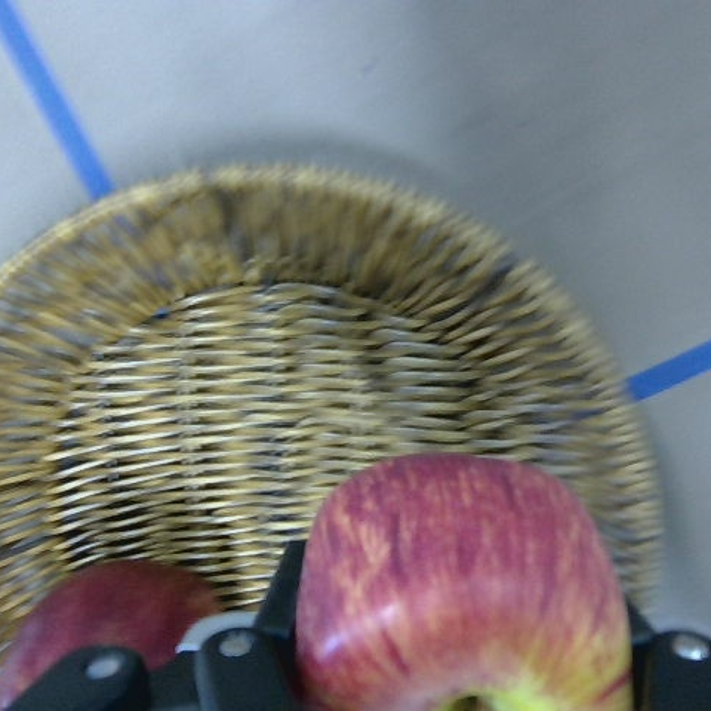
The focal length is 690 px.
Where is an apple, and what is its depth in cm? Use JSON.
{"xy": [461, 588], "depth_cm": 10.3}
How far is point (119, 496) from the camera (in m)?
0.279
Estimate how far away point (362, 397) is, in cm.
26.9
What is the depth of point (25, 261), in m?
0.234
